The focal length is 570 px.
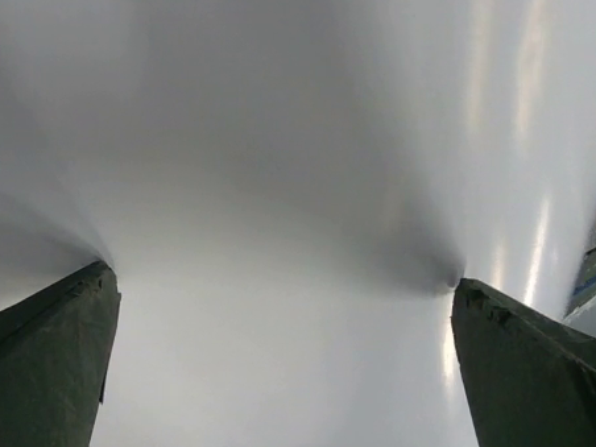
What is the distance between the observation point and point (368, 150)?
0.149 meters

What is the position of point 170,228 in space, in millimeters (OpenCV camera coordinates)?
(-33, 1, 146)

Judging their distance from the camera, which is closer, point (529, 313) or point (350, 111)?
point (529, 313)

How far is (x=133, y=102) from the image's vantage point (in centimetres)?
12.1

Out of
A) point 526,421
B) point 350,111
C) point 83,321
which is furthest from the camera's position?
point 350,111

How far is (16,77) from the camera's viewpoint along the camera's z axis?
0.353ft

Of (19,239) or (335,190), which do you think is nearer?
(19,239)

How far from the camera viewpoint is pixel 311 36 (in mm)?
128

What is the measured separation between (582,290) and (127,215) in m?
0.469

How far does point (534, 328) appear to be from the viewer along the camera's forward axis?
10.2 centimetres

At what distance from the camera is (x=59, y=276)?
5.72 inches

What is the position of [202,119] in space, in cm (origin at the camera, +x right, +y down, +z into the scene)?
(-2.2, -2.4, 12.9)

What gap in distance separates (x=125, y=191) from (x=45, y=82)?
0.032 m

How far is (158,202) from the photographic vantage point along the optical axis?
5.46 inches

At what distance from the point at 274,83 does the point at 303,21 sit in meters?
0.015

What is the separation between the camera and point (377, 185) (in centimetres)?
15.7

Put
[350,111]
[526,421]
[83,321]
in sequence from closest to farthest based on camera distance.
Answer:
1. [526,421]
2. [83,321]
3. [350,111]

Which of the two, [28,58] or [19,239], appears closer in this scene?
[28,58]

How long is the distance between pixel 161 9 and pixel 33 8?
0.023m

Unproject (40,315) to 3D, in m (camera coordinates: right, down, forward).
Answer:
(-0.048, 0.017, 0.106)

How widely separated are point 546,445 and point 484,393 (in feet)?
0.094

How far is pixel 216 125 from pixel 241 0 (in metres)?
0.029

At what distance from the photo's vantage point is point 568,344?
0.096m
